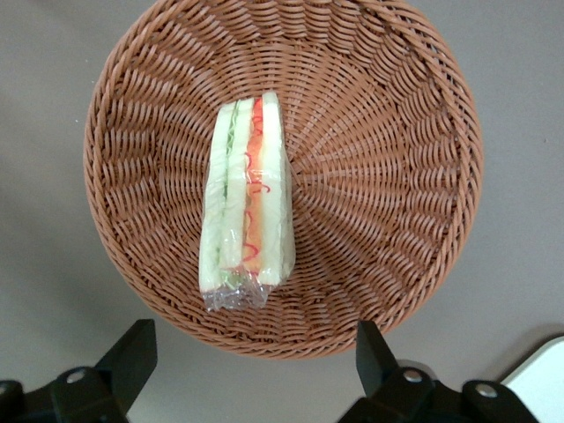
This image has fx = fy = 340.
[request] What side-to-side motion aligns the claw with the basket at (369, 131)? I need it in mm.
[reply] Right 81 mm
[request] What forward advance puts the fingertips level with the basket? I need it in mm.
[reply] Roughly 126 mm
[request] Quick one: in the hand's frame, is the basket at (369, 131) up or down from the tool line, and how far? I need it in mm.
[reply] Up 100 mm
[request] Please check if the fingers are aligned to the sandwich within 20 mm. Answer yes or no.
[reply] No
